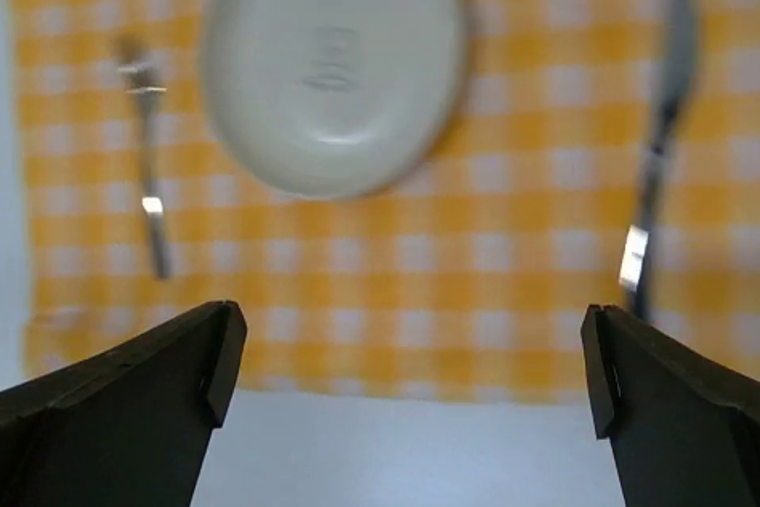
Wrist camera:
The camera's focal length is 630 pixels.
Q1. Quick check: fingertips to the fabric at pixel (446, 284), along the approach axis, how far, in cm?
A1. It's 16.4 cm.

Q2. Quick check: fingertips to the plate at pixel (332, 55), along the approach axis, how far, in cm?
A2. It's 30.1 cm.

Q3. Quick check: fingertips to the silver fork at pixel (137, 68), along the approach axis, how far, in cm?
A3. It's 34.1 cm.

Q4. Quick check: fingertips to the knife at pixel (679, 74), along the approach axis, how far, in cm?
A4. It's 23.1 cm.

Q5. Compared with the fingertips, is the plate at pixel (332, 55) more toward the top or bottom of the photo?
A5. The plate at pixel (332, 55) is closer to the top edge than the fingertips.

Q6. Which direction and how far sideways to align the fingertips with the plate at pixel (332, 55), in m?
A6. It comes to 0.067 m to the left.

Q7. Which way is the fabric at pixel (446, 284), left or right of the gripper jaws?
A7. The answer is right.

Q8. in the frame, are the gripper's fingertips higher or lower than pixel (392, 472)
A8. In the frame, the gripper's fingertips appear higher than pixel (392, 472).

